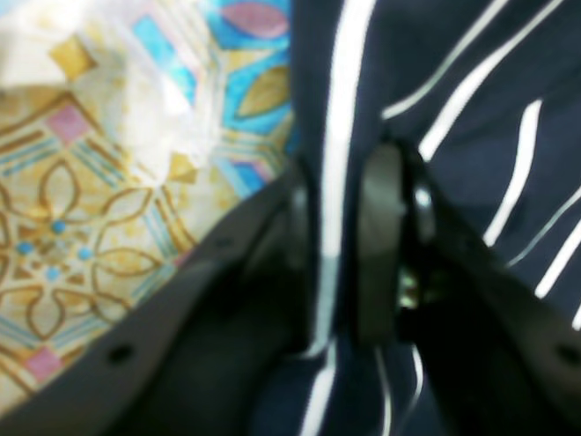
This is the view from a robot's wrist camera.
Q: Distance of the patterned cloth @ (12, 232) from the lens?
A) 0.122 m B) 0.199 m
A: A
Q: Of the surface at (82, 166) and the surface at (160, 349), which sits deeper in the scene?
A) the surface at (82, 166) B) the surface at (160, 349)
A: A
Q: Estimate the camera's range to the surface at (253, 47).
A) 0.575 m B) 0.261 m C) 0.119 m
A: C
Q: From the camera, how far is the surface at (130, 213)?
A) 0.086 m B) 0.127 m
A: B
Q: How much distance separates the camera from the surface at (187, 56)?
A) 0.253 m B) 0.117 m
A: B
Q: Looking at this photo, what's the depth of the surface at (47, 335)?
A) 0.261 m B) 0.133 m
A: B
